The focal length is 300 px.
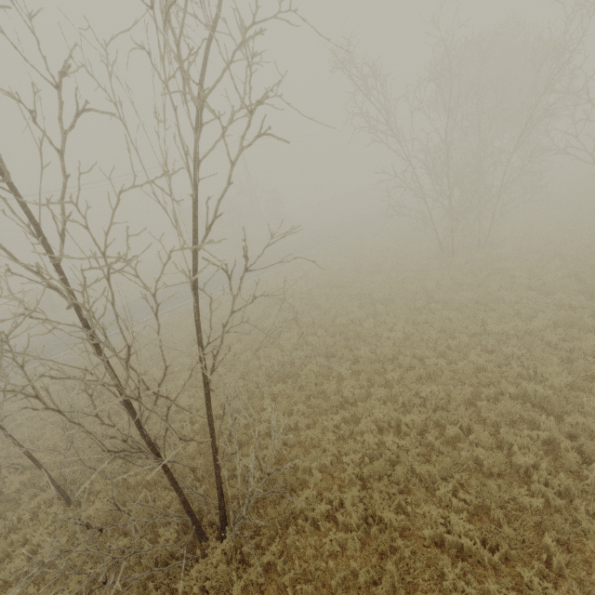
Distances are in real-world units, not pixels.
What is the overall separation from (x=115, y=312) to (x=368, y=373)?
837cm

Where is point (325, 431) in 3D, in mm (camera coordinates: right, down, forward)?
(801, 3796, 8406)

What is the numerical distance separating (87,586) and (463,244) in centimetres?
2306

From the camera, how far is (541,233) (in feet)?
59.1

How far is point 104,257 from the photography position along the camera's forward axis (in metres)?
4.00

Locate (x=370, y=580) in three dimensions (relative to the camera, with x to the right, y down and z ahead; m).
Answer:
(1.35, 5.24, 5.51)

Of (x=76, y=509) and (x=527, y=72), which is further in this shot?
(x=527, y=72)

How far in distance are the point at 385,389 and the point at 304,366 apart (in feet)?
12.0

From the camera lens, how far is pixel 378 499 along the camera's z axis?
6.18m

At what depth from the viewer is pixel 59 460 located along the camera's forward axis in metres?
9.84

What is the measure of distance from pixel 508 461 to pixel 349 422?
155 inches

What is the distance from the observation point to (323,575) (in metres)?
5.79

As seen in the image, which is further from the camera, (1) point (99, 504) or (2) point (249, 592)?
(1) point (99, 504)

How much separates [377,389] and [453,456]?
287 cm

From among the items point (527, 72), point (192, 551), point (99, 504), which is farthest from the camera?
point (527, 72)

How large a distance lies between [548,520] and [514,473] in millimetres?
1111

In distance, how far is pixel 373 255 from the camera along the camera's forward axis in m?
21.9

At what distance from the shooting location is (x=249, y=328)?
1606 cm

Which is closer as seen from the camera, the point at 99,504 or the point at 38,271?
the point at 38,271

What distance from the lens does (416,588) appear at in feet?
17.4

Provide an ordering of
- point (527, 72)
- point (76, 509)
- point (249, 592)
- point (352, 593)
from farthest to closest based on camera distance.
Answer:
point (527, 72), point (76, 509), point (249, 592), point (352, 593)

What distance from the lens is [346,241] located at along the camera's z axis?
2597 cm

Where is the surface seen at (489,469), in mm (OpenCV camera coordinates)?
(4356, 3913, 6750)
